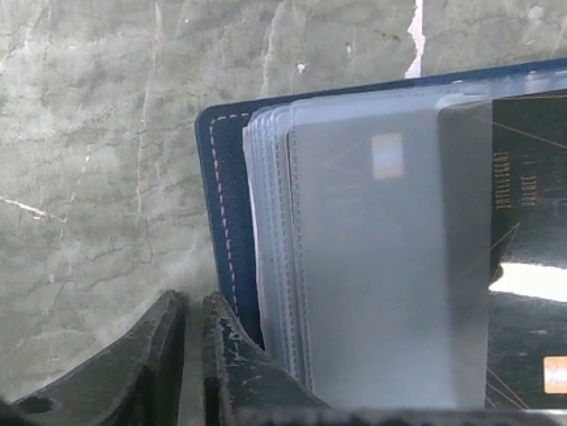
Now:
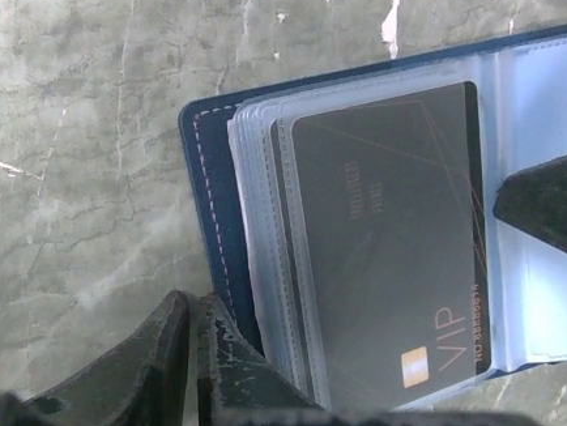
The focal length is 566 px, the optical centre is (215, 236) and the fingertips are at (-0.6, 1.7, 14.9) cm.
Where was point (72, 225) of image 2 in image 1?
[92, 266]
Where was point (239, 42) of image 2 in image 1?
[258, 92]
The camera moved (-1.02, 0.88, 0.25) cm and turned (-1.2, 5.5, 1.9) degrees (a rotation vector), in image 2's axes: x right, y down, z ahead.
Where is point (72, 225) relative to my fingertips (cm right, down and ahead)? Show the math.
Match in image 1: (92, 266)
Lens distortion: small
With the camera's turn undone = (92, 266) rotated by (1.2, -5.5, -1.9) degrees = (35, 260)
Parallax in x = 35 - 72 = -37 px
Pixels from centre = 35 - 215 = -180 px
Depth = (focal length * move right - pixels from centre * move ahead) / parallax = (566 * (-1.02) - (-180) * 0.25) / (-37) = (-577.32 - (-45)) / (-37) = -532.32 / (-37) = 14.4 cm
Right of the camera = (x - centre x) * depth / focal length = (72 - 215) * 14.4 / 566 = -3.6 cm
Down from the camera = (y - centre y) * depth / focal length = (225 - 236) * 14.4 / 566 = -0.3 cm
Offset = (right, down, depth) - fingertips = (-3.6, -0.3, 14.4) - (-0.6, 1.7, 14.9) = (-3.0, -2.0, -0.5) cm
Between the fingers? maybe
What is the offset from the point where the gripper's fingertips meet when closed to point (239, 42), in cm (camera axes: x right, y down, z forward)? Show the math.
Match in image 1: (258, 92)
Lens distortion: small
With the camera's turn undone = (258, 92) rotated by (1.2, -5.5, -1.9) degrees = (199, 79)
Parallax in x = 199 - 239 = -40 px
Pixels from centre = 199 - 215 = -16 px
Depth = (focal length * move right - pixels from centre * move ahead) / parallax = (566 * (-1.02) - (-16) * 0.25) / (-40) = (-577.32 - (-4)) / (-40) = -573.32 / (-40) = 14.3 cm
Right of the camera = (x - centre x) * depth / focal length = (239 - 215) * 14.3 / 566 = 0.6 cm
Down from the camera = (y - centre y) * depth / focal length = (42 - 236) * 14.3 / 566 = -4.9 cm
Offset = (right, down, depth) - fingertips = (0.6, -4.9, 14.3) - (-0.6, 1.7, 14.9) = (1.2, -6.6, -0.6) cm
Between the fingers? no
